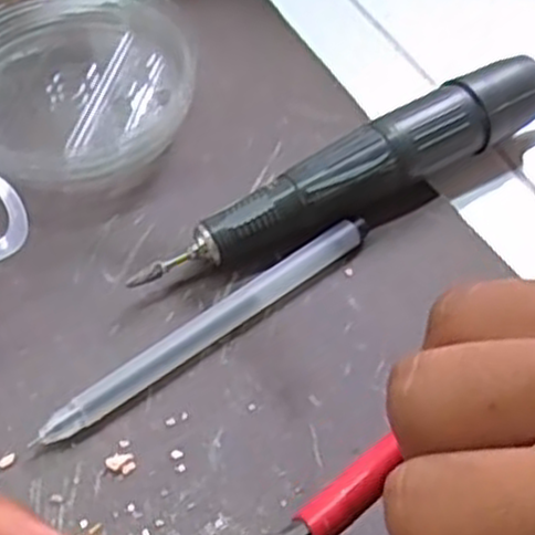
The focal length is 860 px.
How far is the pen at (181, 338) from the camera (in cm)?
27.4
